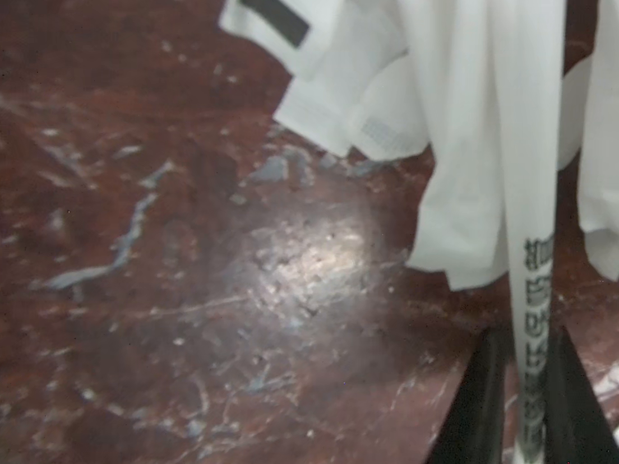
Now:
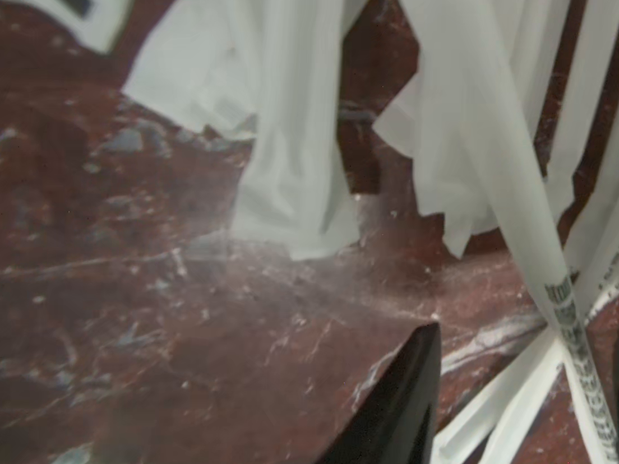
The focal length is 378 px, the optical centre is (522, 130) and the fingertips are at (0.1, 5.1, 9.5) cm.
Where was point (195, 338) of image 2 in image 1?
[323, 381]
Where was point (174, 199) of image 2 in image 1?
[314, 229]
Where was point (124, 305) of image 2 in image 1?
[258, 346]
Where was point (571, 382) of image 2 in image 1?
out of view
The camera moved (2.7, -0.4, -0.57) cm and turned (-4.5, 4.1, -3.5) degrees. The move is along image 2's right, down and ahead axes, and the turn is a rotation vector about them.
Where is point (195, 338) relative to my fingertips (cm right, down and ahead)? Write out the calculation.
In image 1: (323, 381)
Lens distortion: small
Corrected for the turn = (323, 381) rotated by (4.5, -4.1, 3.5) degrees = (283, 336)
Disparity in x = 283 − 195 = 88 px
Pixels from centre = 283 − 522 = -239 px
Depth = (focal length × move right − pixels from centre × move ahead) ÷ disparity = (378 × 2.7 − (-239) × (-0.57)) ÷ 88 = (1020.6 − 136.23) ÷ 88 = 884.37 ÷ 88 = 10.0 cm
Right of the camera ≈ -8.7 cm
Down from the camera ≈ 5.2 cm
From the fingertips = (right, down, depth) − fingertips = (-8.7, 5.2, 10.0) − (0.1, 5.1, 9.5) = (-8.8, 0.1, 0.5) cm
Between the fingers? no
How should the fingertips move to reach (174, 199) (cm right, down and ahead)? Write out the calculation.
In image 1: (314, 229)
Lens distortion: small
Corrected for the turn = (314, 229) rotated by (4.5, -4.1, 3.5) degrees = (276, 187)
Disparity in x = 276 − 174 = 102 px
Pixels from centre = 276 − 522 = -246 px
Depth = (focal length × move right − pixels from centre × move ahead) ÷ disparity = (378 × 2.7 − (-246) × (-0.57)) ÷ 102 = (1020.6 − 140.22) ÷ 102 = 880.38 ÷ 102 = 8.6 cm
Right of the camera = (x − centre x) × depth ÷ focal length = (174 − 522) × 8.6 ÷ 378 = -7.9 cm
Down from the camera = (y − centre y) × depth ÷ focal length = (199 − 130) × 8.6 ÷ 378 = 1.6 cm
From the fingertips = (right, down, depth) − fingertips = (-7.9, 1.6, 8.6) − (0.1, 5.1, 9.5) = (-8.0, -3.5, -0.9) cm
Between the fingers? no
